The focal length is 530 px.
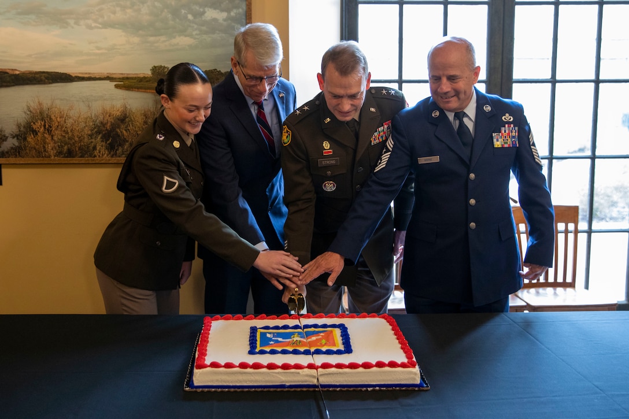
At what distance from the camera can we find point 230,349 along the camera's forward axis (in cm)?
139

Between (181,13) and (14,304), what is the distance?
73.5 inches

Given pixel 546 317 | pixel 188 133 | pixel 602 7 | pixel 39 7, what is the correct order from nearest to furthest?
pixel 546 317
pixel 188 133
pixel 39 7
pixel 602 7

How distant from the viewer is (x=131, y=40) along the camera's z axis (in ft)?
8.93

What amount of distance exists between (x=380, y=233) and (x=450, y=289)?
0.36m

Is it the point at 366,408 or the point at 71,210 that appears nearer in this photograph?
the point at 366,408

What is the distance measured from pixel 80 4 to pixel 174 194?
4.87 feet

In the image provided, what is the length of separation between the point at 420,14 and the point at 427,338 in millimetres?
2396

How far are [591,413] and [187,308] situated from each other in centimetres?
231

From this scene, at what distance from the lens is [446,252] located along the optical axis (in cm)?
187

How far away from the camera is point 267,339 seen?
57.4 inches

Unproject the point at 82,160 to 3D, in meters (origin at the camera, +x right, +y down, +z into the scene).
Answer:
(-1.24, -0.26, 2.81)

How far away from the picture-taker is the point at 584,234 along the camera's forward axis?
356 centimetres

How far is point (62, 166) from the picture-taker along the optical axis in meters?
2.84

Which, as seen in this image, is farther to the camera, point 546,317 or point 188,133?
point 188,133

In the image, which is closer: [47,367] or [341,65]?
[47,367]

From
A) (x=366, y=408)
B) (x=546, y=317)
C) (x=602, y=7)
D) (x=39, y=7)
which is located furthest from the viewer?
(x=602, y=7)

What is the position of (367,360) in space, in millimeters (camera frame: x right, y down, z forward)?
(133, 381, 1328)

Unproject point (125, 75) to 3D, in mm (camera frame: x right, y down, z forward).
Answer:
(-982, -698, 2744)

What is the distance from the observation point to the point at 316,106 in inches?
81.2

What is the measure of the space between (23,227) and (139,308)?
53.4 inches

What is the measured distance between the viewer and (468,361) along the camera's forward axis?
1.39 meters

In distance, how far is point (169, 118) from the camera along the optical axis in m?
1.96
